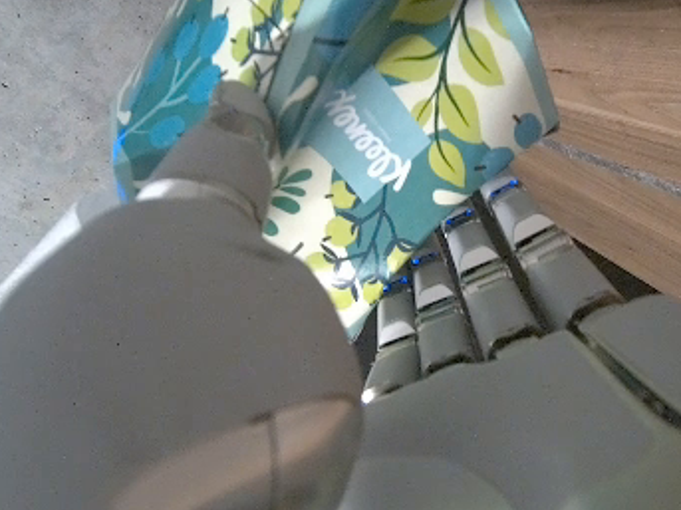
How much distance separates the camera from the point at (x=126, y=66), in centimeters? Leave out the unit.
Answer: 88.3
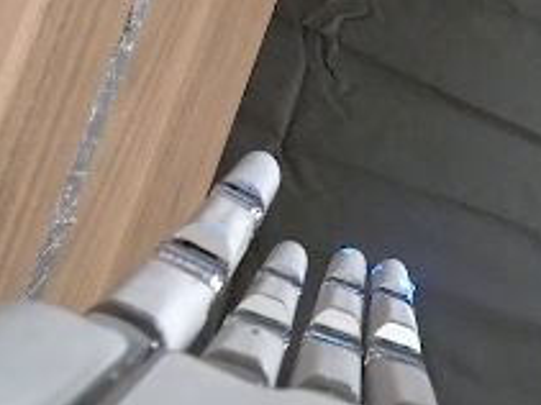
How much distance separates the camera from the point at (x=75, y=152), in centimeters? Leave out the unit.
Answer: 31.8
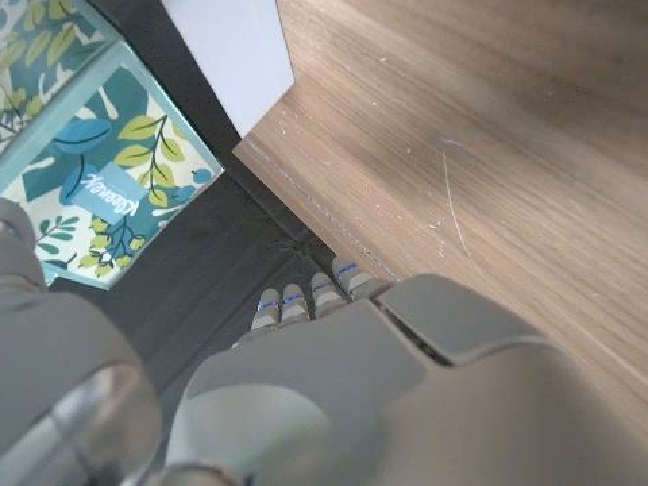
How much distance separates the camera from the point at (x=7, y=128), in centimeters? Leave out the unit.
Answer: 12.2
